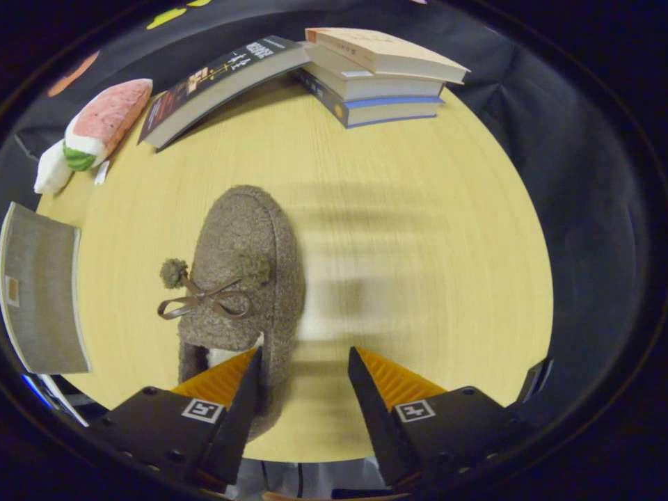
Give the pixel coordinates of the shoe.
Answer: (x=242, y=271)
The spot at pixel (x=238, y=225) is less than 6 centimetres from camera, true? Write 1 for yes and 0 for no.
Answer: 0
